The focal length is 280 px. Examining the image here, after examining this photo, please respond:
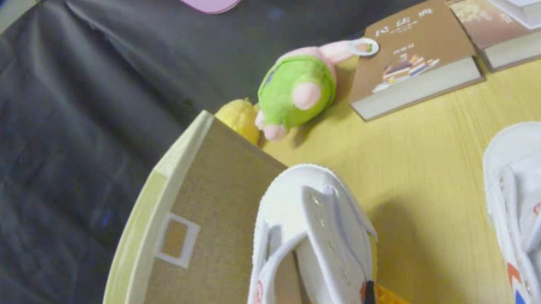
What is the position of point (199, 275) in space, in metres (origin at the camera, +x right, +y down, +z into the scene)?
(-0.061, 0.103, 0.193)

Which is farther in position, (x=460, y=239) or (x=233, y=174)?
(x=233, y=174)

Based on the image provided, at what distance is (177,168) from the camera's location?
229 mm

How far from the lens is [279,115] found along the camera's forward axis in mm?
433

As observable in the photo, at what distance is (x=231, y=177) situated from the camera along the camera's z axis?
25.8 cm

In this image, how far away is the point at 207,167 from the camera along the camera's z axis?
24.6cm

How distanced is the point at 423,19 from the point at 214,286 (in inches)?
19.22

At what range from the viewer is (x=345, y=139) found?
1.188 feet

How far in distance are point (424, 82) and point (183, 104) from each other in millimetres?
980

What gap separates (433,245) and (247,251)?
0.16 meters

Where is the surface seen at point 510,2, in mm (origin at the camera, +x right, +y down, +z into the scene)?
(228, -202, 178)

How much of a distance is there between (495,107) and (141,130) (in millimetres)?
1047

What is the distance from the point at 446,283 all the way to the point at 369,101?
0.25m

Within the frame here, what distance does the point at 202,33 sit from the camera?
862 millimetres

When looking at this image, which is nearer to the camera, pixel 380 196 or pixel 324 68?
pixel 380 196

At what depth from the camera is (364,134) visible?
1.104 ft

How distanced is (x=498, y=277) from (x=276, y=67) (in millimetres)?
419

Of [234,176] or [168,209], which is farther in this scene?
[234,176]

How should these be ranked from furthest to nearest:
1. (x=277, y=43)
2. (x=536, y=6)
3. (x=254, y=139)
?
(x=277, y=43)
(x=254, y=139)
(x=536, y=6)

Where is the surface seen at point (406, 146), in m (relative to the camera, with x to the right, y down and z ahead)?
(0.141, -0.008, 0.271)

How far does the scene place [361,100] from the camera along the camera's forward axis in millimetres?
329

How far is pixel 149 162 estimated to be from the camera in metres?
0.97

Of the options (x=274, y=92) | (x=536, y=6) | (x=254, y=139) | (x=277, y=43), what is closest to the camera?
(x=536, y=6)
